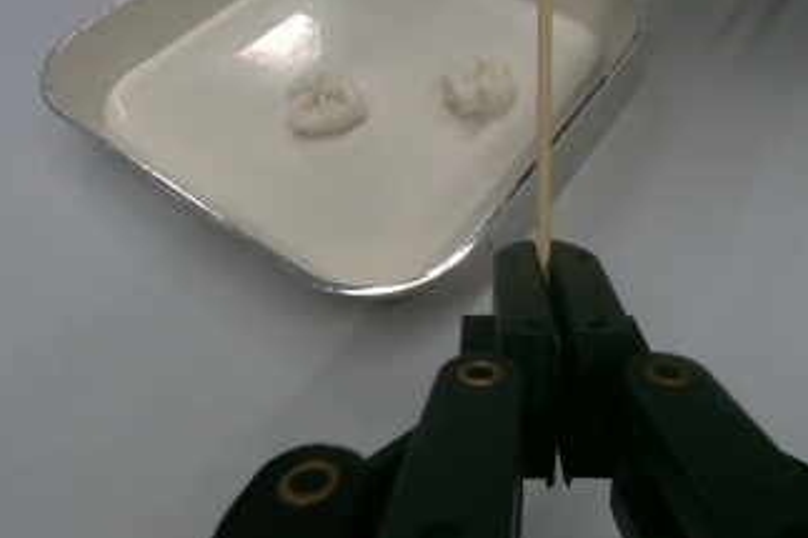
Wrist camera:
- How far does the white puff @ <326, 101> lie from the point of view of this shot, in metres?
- About 0.168 metres
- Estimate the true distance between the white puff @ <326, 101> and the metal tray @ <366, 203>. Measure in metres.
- About 0.036 metres
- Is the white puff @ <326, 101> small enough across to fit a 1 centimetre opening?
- No
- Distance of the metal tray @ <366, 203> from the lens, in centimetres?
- About 16.0 centimetres
